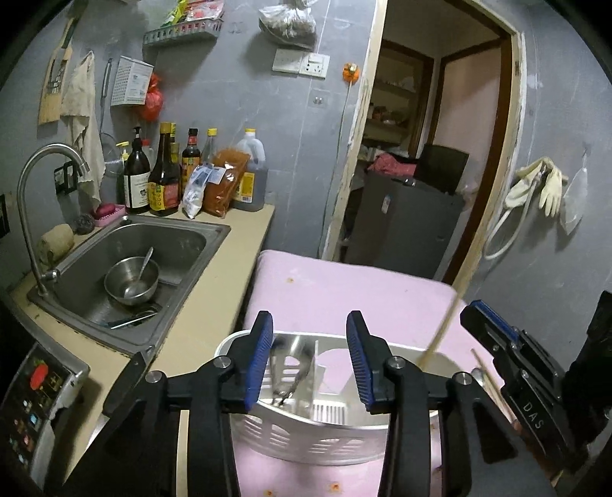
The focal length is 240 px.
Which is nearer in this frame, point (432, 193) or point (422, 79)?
point (432, 193)

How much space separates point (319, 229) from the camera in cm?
84.5

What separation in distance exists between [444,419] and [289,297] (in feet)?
1.113

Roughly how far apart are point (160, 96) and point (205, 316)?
728mm

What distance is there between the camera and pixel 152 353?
0.735ft

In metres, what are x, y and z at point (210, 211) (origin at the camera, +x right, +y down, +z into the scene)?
(-0.277, -0.133, 0.627)

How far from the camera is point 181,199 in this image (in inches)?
26.21

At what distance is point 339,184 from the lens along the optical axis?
76.6 cm

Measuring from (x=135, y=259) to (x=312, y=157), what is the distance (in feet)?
2.054

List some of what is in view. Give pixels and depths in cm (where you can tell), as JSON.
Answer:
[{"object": "doorway", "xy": [432, 153], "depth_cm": 136.5}, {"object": "tan counter", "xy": [199, 317], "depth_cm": 30.7}, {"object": "pink mat", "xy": [344, 291], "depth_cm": 42.7}, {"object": "steel sink", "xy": [181, 271]}, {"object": "white caddy", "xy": [306, 444], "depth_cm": 13.2}]

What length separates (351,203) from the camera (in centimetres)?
180.4

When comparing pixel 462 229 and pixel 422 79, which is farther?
pixel 422 79

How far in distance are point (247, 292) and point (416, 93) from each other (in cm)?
218.7

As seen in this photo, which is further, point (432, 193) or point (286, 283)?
point (432, 193)

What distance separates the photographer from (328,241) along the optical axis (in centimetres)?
87.4

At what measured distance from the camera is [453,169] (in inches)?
45.98

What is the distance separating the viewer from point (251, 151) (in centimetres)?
62.9

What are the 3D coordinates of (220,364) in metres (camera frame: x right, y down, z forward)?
(-0.031, 0.039, 0.075)
